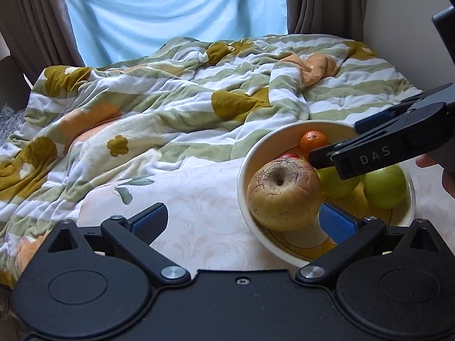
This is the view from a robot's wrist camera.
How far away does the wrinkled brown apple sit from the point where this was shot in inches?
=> 7.5
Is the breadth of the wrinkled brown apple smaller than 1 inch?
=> No.
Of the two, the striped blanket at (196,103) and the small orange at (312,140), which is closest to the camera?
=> small orange
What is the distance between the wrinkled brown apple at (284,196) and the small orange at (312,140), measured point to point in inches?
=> 4.3
